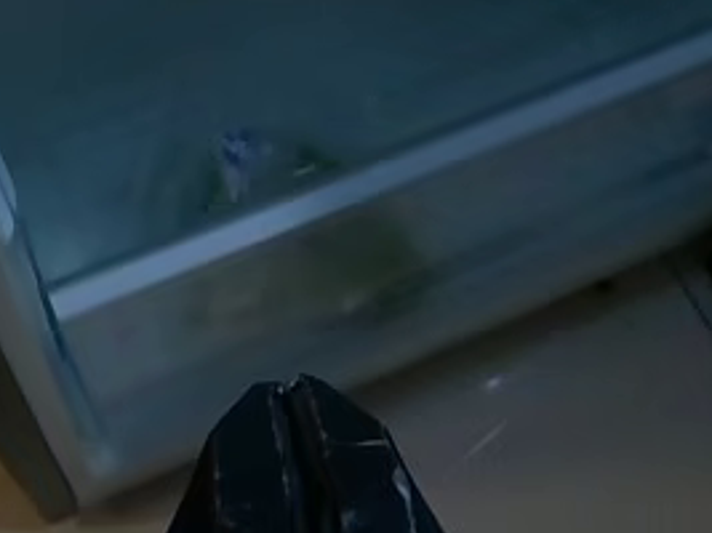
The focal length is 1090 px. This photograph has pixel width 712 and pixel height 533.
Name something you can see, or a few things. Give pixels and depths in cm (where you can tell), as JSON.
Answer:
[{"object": "tiled floor", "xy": [606, 502]}, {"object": "bottom drawer", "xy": [422, 198], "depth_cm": 51.5}]

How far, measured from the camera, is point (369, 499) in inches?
3.33

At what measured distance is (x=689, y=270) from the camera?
0.875 m

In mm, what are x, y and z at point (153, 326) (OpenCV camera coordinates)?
(-93, 27, 490)

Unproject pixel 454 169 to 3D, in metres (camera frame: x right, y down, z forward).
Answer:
(0.043, -0.044, 0.497)

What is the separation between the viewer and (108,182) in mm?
648

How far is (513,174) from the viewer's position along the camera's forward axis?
54.8 centimetres

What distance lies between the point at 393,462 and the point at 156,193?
570 mm

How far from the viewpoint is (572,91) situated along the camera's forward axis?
1.675 ft

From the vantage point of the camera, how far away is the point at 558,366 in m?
0.829

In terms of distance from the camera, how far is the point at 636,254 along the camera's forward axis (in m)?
0.825

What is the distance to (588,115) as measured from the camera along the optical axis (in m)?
0.519

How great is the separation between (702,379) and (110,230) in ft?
1.506
